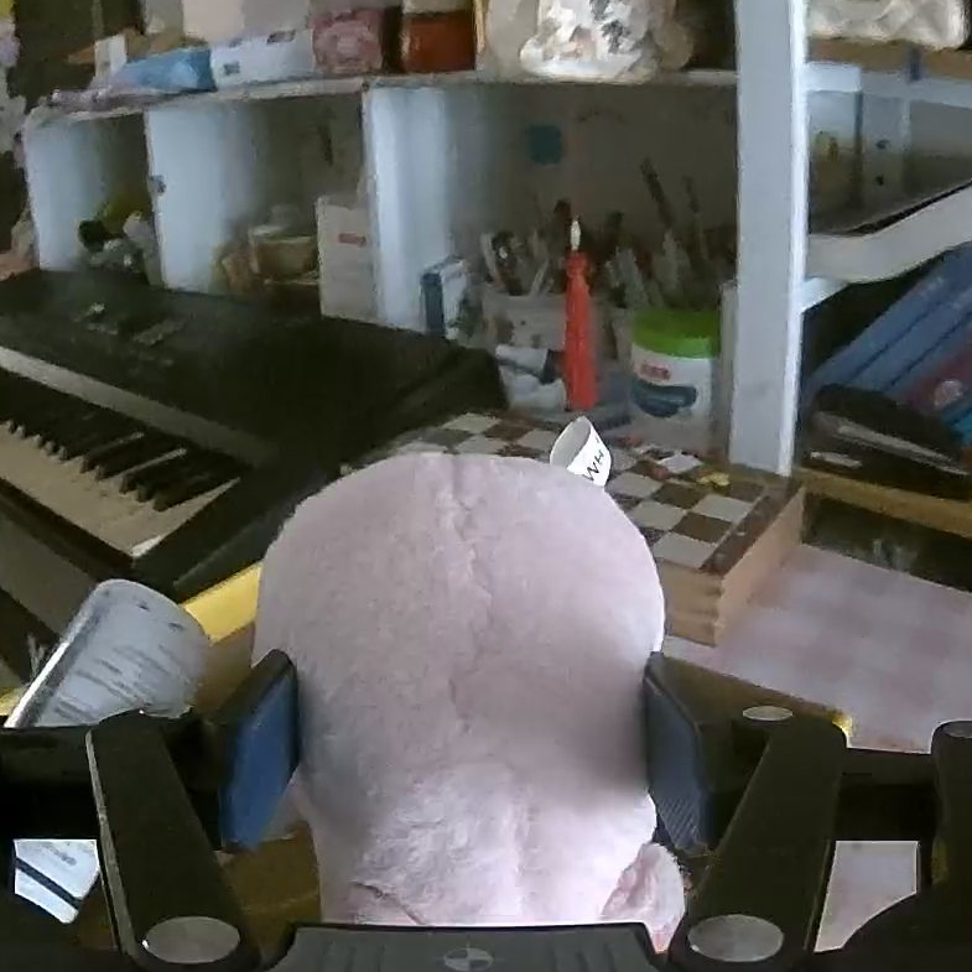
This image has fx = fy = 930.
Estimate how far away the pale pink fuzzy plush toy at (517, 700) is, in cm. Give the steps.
Actual size: about 4.6 cm
Edges: (301, 715), (639, 692)
Apparent size = sqrt((639 - 301)^2 + (715 - 692)^2) = 339 px
Depth = focal length * actual size / apparent size = 930 * 4.6 / 339 = 12.6 cm
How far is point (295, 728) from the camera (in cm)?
12.1
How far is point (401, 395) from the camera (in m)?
0.738
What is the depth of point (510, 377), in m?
0.836
